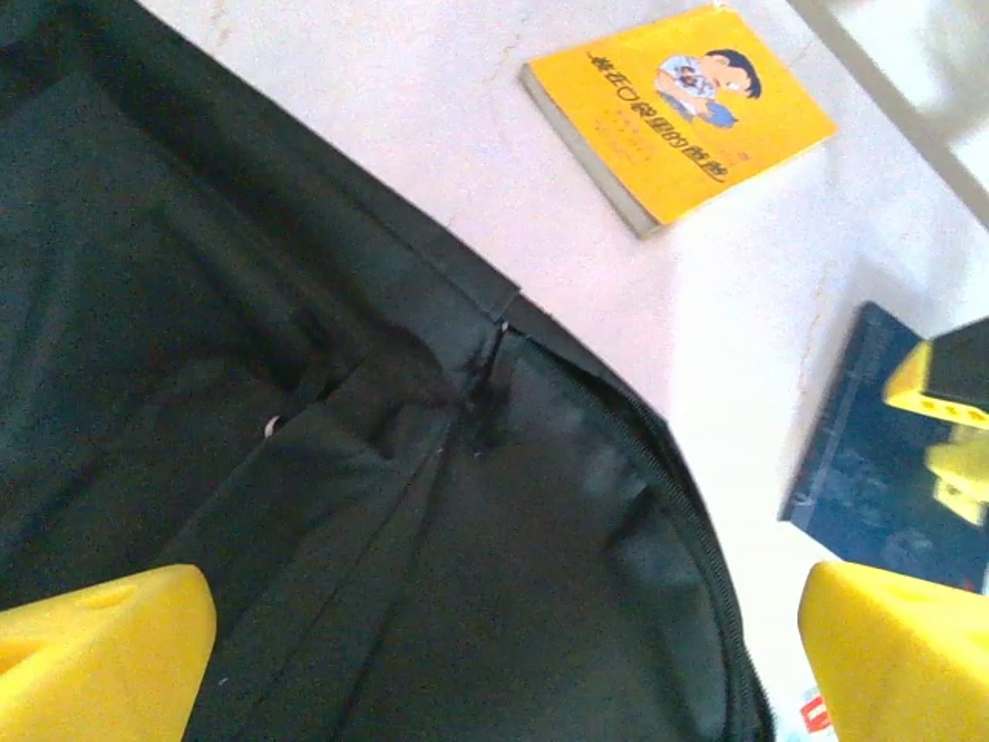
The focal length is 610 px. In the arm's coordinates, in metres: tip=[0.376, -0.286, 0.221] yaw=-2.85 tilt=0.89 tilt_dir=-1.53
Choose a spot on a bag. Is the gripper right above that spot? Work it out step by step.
Bag: pixel (272, 385)
Going straight down, the gripper lands at: (387, 618)
Gap right in the image ≈ -0.052 m
Gap up in the image ≈ 0.081 m
Image right, in the arm's axes = (cos(yaw), sin(yaw)) = (cos(-2.85), sin(-2.85)) = (-0.958, -0.287)
Image up, in the arm's axes = (-sin(yaw), cos(yaw)) = (0.287, -0.958)
Move = gap right · image right + gap up · image up = -0.052 · (-0.958, -0.287) + 0.081 · (0.287, -0.958) = (0.073, -0.063) m
New position = tip + move = (0.376, -0.286) + (0.073, -0.063) = (0.449, -0.349) m
Length of the move = √(0.073² + (-0.063)²) = 0.096 m
Lined up (within 0.02 m)? 0.096 ≥ 0.02, so no
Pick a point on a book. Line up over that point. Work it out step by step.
Book: pixel (674, 108)
Going straight down, the gripper lands at: (387, 618)
Gap right in the image ≈ 0.178 m
Gap up in the image ≈ 0.329 m
Image right, in the arm's axes = (cos(yaw), sin(yaw)) = (cos(-2.85), sin(-2.85)) = (-0.958, -0.287)
Image up, in the arm's axes = (-sin(yaw), cos(yaw)) = (0.287, -0.958)
Move = gap right · image right + gap up · image up = 0.178 · (-0.958, -0.287) + 0.329 · (0.287, -0.958) = (-0.076, -0.366) m
New position = tip + move = (0.376, -0.286) + (-0.076, -0.366) = (0.300, -0.652) m
Length of the move = √((-0.076)² + (-0.366)²) = 0.374 m
Lined up before the move (within 0.02 m)? 0.374 ≥ 0.02, so no
